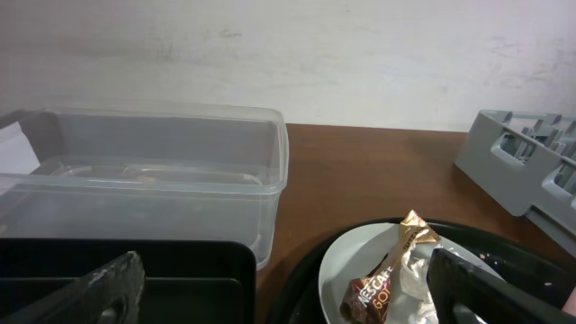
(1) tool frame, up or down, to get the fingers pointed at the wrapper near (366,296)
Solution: Down.
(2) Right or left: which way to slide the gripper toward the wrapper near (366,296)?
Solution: Right!
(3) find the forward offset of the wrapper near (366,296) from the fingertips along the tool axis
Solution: Roughly 96 mm.
